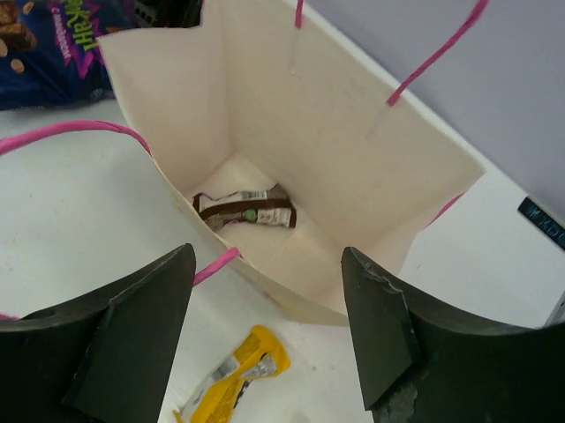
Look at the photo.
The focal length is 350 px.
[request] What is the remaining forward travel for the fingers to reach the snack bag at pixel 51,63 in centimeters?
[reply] 31.6 cm
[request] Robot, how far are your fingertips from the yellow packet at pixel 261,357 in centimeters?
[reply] 26.1 cm
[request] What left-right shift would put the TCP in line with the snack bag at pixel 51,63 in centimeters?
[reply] 27.2 cm left
